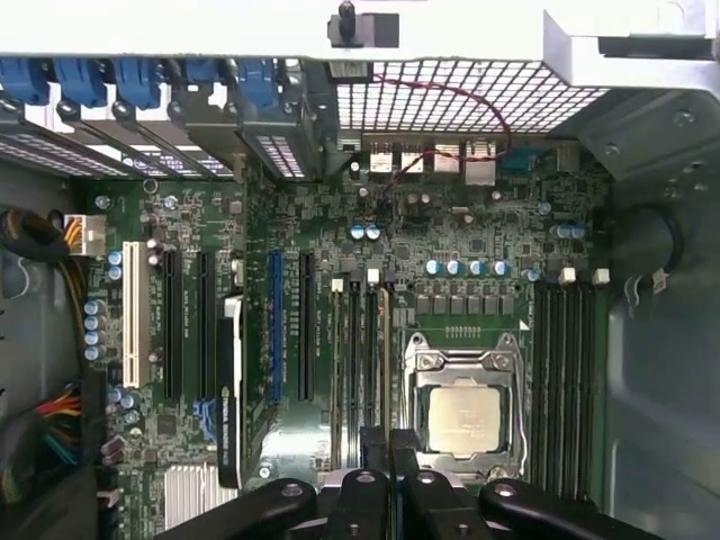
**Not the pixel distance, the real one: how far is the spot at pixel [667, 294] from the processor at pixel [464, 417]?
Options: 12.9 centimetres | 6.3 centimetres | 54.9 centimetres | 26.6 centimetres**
12.9 centimetres

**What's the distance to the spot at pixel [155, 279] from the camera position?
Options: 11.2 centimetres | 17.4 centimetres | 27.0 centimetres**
27.0 centimetres

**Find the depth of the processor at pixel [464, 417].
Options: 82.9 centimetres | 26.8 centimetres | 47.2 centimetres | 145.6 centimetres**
26.8 centimetres

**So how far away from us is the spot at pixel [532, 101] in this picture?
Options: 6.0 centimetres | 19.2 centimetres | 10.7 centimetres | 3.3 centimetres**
19.2 centimetres

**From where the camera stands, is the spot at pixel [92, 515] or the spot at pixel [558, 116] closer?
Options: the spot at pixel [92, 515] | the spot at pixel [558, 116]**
the spot at pixel [558, 116]

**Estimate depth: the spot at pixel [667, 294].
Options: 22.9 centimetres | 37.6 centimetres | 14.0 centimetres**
22.9 centimetres

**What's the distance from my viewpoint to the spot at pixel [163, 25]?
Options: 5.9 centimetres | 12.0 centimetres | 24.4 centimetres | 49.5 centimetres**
12.0 centimetres

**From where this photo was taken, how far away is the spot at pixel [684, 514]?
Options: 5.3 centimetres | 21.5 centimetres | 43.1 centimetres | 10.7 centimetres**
21.5 centimetres

